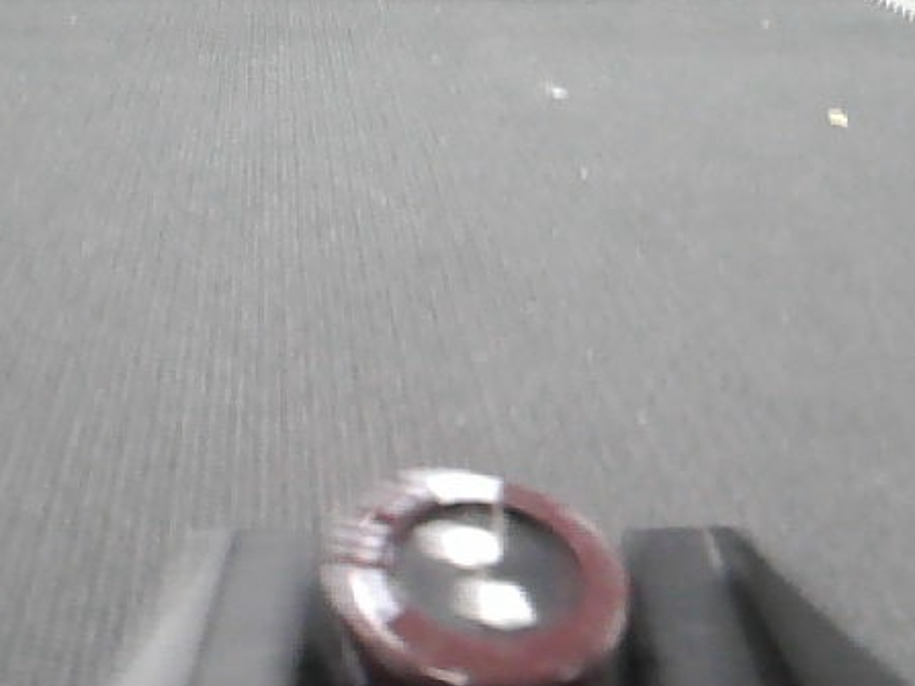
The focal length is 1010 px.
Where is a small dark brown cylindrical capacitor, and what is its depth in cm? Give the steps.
Location: (477, 601)
Edges: (332, 658), (608, 658)
Span in the image = 608 − 332 = 276 px
Actual span ≈ 2.5 cm
Depth = focal length × actual span / span in the image = 1010 × 2.5 / 276 = 9.1 cm
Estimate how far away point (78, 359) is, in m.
0.21
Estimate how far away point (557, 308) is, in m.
0.23
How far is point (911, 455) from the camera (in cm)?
19.2
